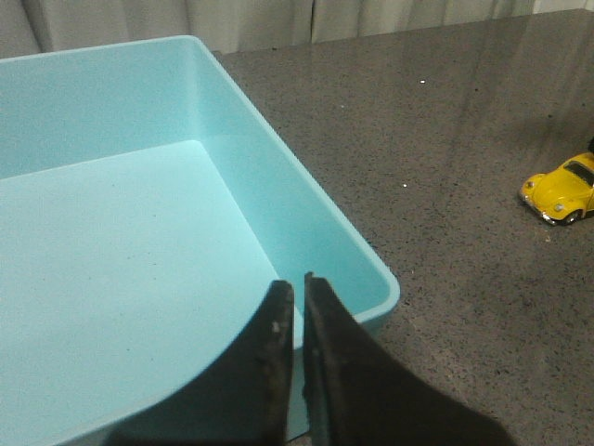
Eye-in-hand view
### Suppose a half-photo thumbnail must exclude the yellow beetle. Which half, left or right, should it show?
Left

### Was the camera aimed too far left to have the yellow beetle centred?
Yes

